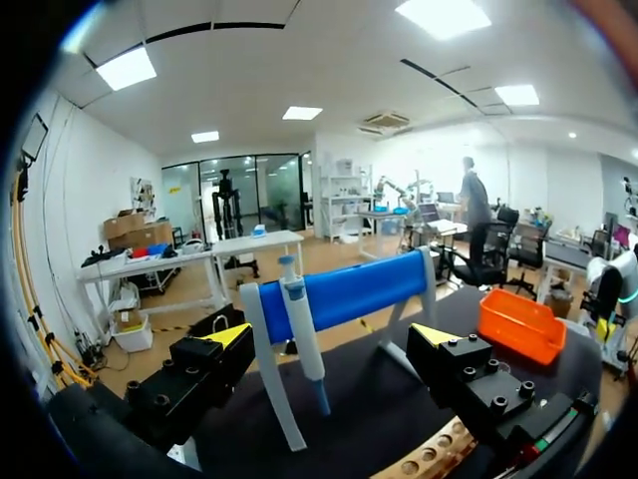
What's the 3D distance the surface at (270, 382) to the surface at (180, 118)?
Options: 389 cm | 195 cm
389 cm
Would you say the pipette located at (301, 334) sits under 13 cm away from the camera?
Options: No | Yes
No
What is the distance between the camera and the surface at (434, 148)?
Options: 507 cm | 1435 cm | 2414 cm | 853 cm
507 cm
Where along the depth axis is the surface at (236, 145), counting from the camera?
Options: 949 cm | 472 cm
472 cm
